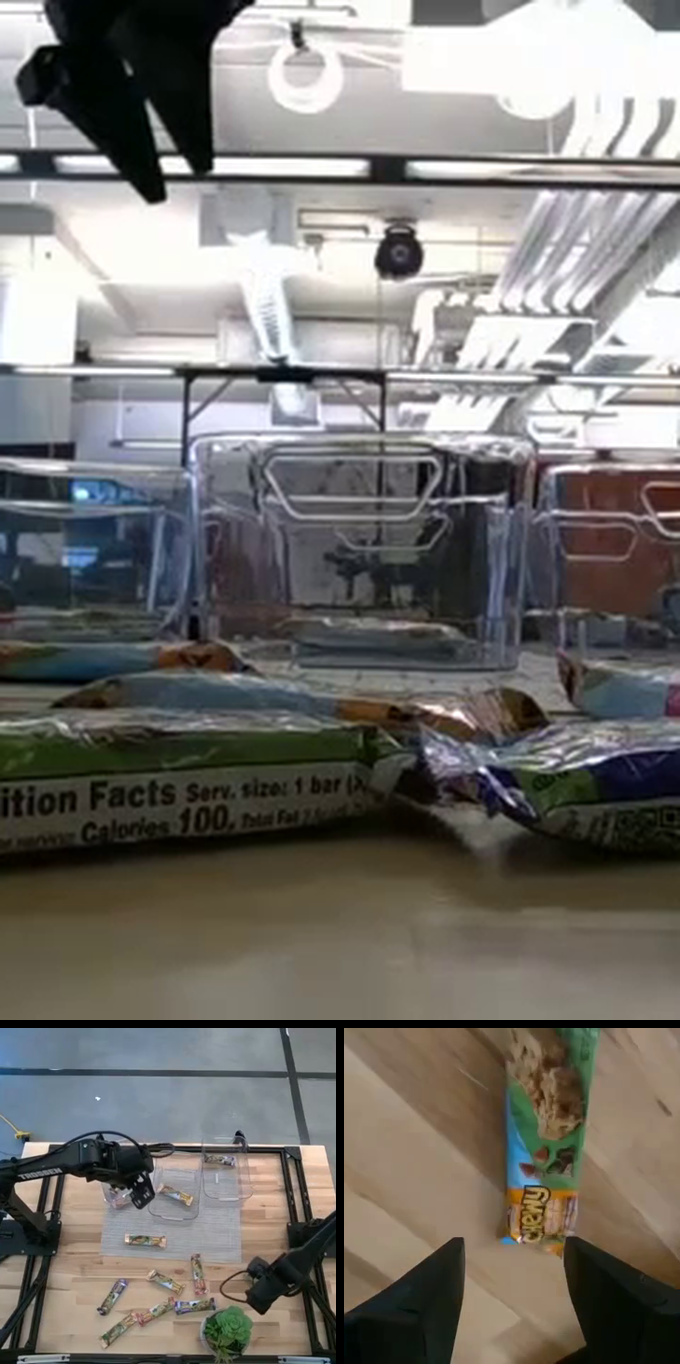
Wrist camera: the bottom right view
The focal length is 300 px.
the green-orange bar at (x=545, y=1139) lateral offset from the fingertips: right by 15 mm
Wrist image vertical direction from the gripper axis for the green-orange bar at (x=545, y=1139): up
